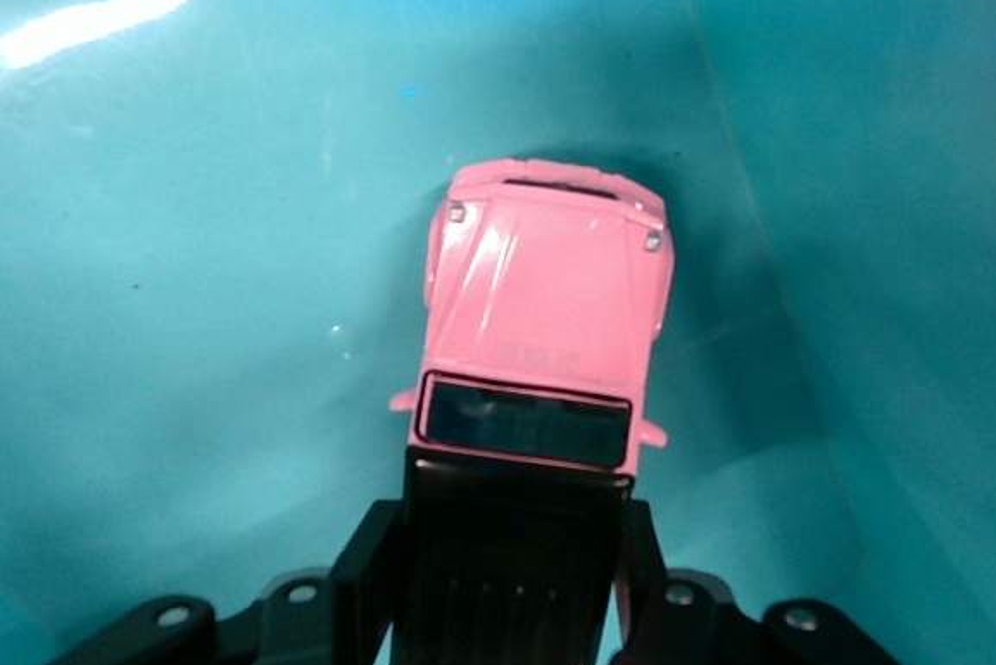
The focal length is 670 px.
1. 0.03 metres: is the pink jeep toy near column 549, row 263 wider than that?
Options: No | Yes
Yes
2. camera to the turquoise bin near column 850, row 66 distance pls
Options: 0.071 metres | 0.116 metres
0.116 metres
